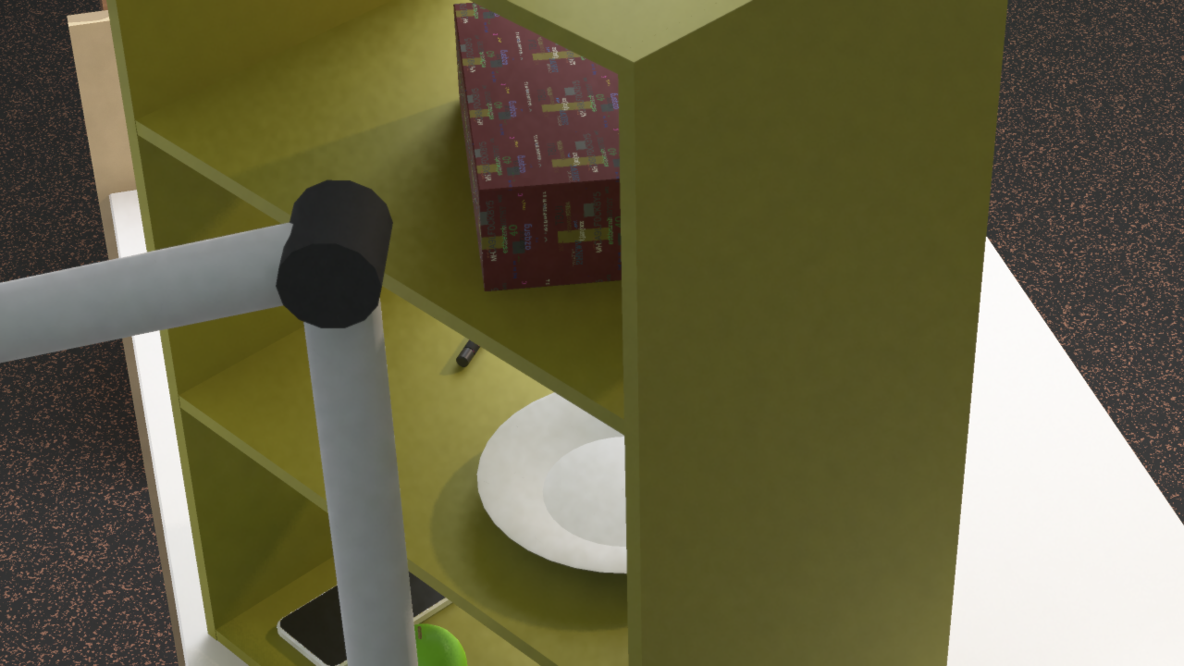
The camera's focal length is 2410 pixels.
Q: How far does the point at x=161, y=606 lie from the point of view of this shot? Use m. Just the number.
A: 2.96
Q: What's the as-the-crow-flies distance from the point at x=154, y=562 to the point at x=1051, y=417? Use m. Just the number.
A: 1.43
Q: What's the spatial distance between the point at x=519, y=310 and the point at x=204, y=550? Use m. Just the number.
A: 0.48
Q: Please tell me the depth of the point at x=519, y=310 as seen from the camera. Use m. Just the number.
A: 1.33
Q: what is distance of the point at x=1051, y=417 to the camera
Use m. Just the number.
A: 1.95
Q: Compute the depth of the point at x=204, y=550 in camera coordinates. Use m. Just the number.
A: 1.71
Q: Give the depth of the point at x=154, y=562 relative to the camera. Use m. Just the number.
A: 3.02
